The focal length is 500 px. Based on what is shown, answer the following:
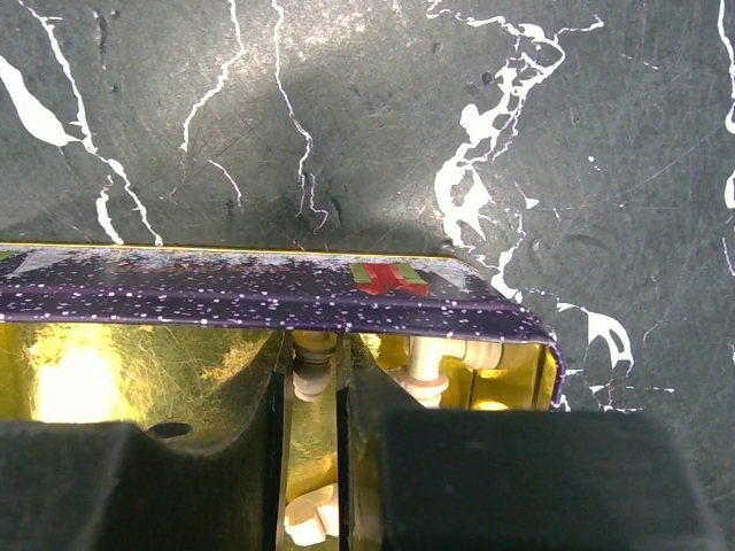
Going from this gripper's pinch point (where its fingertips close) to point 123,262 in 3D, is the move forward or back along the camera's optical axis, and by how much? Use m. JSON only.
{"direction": "back", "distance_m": 0.019}

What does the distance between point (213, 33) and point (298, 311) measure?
0.082 m

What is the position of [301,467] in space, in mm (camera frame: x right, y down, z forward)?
(-23, 68, 173)

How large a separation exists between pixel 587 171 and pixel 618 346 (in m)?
0.064

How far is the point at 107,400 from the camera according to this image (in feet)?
0.510

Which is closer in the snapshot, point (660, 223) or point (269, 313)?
point (269, 313)

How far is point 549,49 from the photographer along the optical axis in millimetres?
146

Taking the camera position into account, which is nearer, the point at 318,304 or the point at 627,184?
the point at 318,304

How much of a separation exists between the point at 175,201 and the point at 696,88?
16.1 cm

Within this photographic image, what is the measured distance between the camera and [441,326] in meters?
0.110

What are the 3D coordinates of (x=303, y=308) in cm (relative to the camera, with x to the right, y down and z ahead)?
(-1.4, 0.7, 11.1)

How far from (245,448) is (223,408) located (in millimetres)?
23

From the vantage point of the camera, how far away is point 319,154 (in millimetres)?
147

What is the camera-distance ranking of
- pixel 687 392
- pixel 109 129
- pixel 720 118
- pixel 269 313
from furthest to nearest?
pixel 687 392 → pixel 720 118 → pixel 109 129 → pixel 269 313

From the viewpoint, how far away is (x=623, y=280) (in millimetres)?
172

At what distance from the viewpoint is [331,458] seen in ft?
0.569

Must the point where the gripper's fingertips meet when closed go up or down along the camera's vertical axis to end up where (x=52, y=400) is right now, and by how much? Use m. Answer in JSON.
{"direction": "down", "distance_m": 0.021}

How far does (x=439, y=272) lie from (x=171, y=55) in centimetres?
9.5

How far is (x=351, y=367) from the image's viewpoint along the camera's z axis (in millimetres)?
107

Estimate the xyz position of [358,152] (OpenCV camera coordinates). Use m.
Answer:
(-0.003, -0.036, 0.148)

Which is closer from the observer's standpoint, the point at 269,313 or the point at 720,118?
the point at 269,313

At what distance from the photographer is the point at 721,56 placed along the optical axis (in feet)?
0.503

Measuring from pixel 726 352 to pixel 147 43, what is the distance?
0.218 m

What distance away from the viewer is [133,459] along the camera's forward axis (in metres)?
0.037

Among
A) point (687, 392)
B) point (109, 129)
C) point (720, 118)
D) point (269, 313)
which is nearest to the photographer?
point (269, 313)

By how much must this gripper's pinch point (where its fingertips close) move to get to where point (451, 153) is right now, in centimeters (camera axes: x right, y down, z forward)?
(4.1, -5.6, 0.3)

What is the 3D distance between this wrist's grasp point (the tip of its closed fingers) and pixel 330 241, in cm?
3.1
